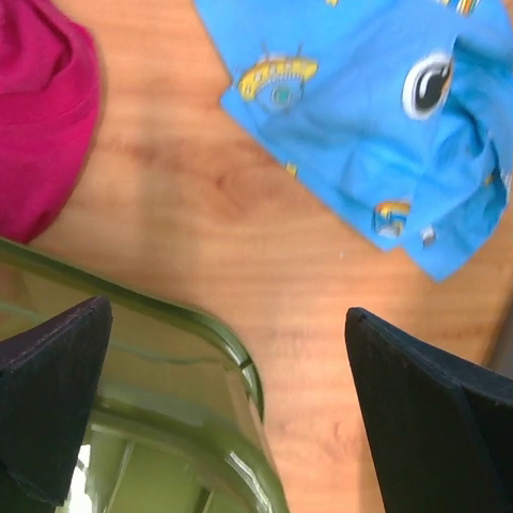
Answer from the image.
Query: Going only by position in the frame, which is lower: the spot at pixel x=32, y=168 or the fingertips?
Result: the fingertips
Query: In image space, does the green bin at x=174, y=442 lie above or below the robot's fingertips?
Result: below
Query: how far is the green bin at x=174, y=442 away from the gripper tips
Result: 2.0 inches
